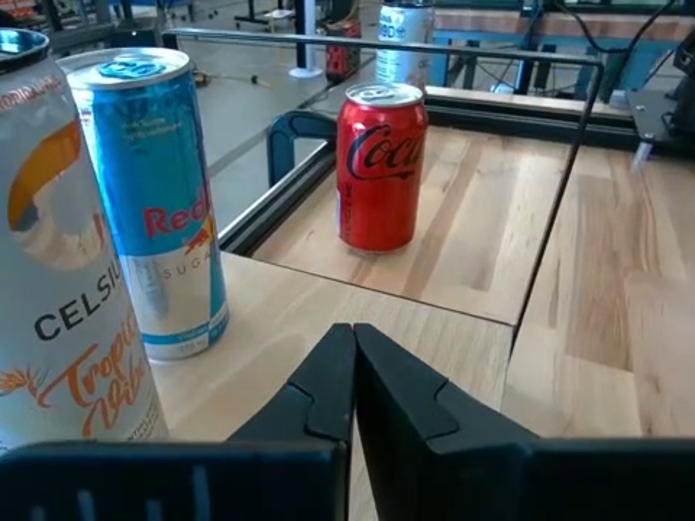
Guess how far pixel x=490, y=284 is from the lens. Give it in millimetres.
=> 360
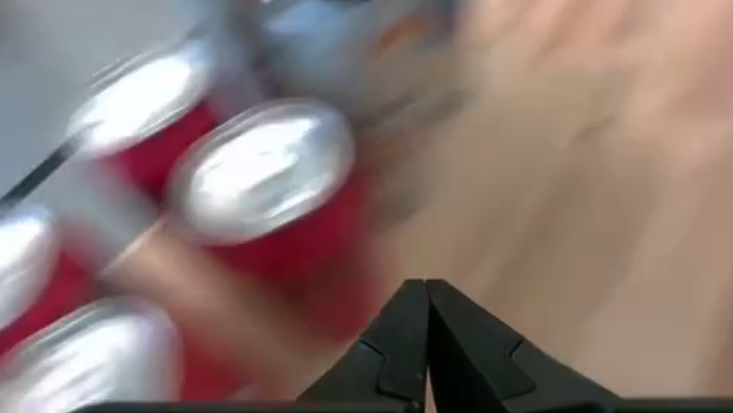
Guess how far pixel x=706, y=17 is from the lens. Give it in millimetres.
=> 379
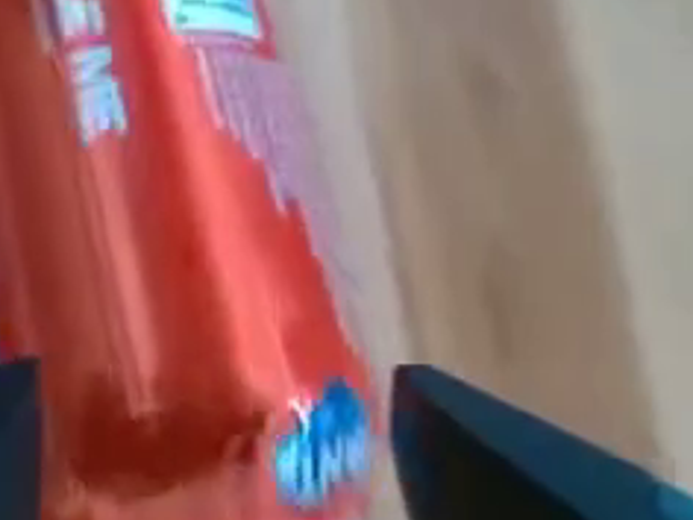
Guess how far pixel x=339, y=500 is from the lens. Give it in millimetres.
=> 128
